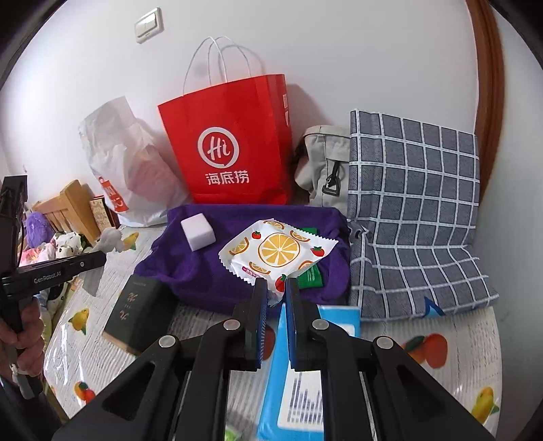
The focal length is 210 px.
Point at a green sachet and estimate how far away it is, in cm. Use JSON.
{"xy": [311, 276], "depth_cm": 30.3}
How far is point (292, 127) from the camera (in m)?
0.42
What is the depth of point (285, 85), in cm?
36.1
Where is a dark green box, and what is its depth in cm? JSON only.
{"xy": [139, 312], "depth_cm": 22.5}
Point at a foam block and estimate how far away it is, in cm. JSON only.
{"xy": [198, 232], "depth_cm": 36.2}
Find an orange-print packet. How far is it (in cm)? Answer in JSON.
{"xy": [277, 251], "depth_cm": 13.3}
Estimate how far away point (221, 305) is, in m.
0.26
